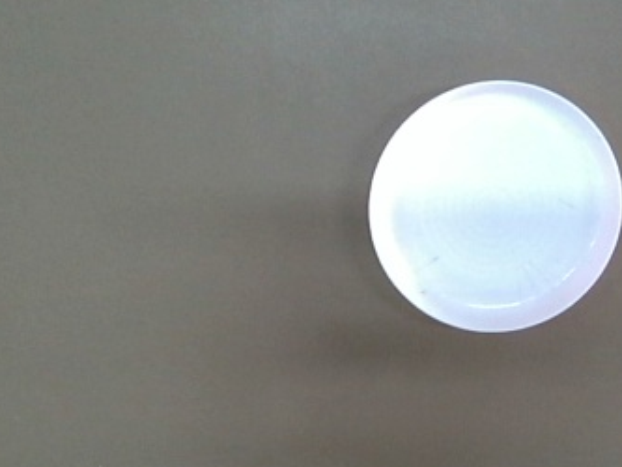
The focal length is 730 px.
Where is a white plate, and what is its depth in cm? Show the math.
Position in the image: (497, 200)
Opposite edges: (406, 296), (585, 116)
Size in the image = √((585 - 406)² + (296 - 116)²) = 254 px
Actual size ≈ 18.6 cm
Distance = focal length × actual size / size in the image = 730 × 18.6 / 254 = 53.5 cm
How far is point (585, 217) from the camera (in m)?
0.544
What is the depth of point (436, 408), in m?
0.591
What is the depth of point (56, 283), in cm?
56.1
